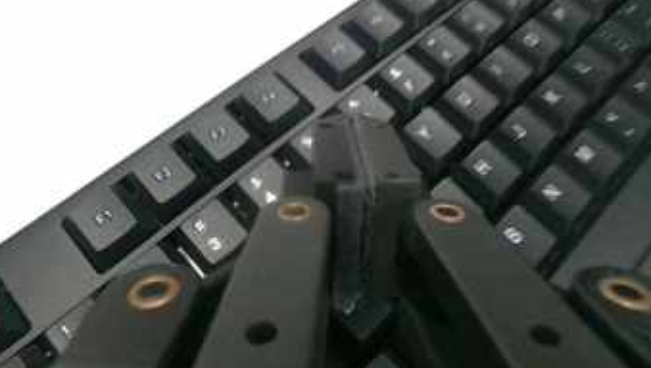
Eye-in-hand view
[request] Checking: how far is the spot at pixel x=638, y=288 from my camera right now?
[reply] 6.3 centimeters.
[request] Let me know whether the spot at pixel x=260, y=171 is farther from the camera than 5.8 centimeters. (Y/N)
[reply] Y.
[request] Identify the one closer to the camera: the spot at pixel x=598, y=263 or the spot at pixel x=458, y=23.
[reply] The spot at pixel x=598, y=263.
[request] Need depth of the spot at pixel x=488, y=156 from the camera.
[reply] 12.3 centimeters.
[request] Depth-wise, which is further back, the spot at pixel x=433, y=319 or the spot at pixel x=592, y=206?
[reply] The spot at pixel x=592, y=206.
